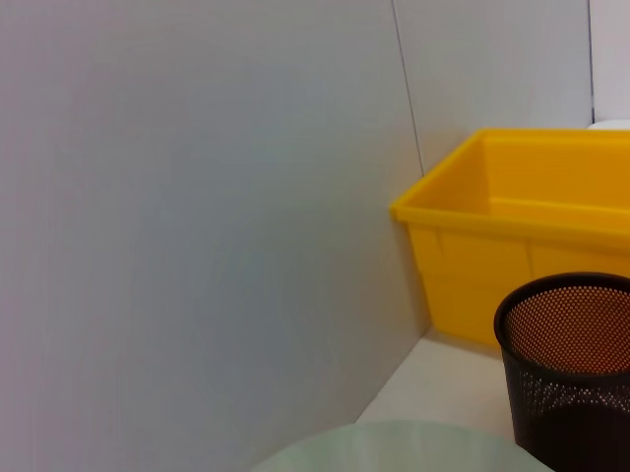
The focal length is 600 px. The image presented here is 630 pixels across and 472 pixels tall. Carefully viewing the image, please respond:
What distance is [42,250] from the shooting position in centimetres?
23.6

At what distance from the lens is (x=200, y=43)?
0.280 m

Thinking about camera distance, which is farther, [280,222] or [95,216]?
[280,222]

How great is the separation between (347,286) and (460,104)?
191 millimetres

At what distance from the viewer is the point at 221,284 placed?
30.9cm

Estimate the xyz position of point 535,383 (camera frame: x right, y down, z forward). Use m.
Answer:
(0.107, 0.069, 0.286)

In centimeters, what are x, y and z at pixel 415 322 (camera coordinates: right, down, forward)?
(8.4, 6.5, 46.7)

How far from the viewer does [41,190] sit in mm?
232

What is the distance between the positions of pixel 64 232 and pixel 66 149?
0.108 feet

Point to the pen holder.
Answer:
(576, 365)

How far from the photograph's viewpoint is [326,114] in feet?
1.168

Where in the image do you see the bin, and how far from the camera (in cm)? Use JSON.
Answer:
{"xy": [532, 226], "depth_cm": 35.7}

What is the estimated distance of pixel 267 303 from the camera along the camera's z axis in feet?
1.106

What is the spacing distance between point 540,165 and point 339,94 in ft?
0.664

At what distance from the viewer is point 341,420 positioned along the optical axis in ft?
1.330

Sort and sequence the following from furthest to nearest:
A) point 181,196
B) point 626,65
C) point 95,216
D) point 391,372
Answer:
point 626,65 > point 391,372 > point 181,196 > point 95,216

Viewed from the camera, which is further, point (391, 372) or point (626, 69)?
point (626, 69)

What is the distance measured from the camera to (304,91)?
33.9cm
